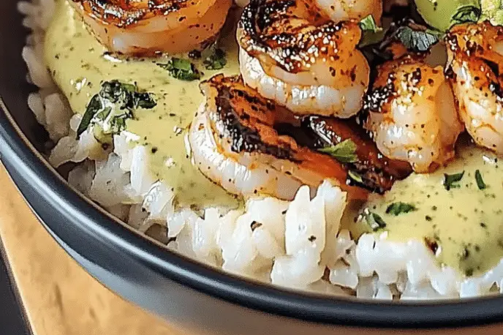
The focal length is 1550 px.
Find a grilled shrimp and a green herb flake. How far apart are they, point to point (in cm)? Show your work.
Grilled shrimp: pixel (313, 29), depth ≈ 36.8 cm
Green herb flake: pixel (113, 107), depth ≈ 38.5 cm
Gap across the image ≈ 5.4 cm
Depth gap = 38.5 − 36.8 = 1.7 cm
Total distance = √(gap across the image² + depth gap²) = √(5.4² + 1.7²) = 5.7 cm
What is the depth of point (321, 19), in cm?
37.7
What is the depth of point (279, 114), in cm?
37.3
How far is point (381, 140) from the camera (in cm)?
37.1
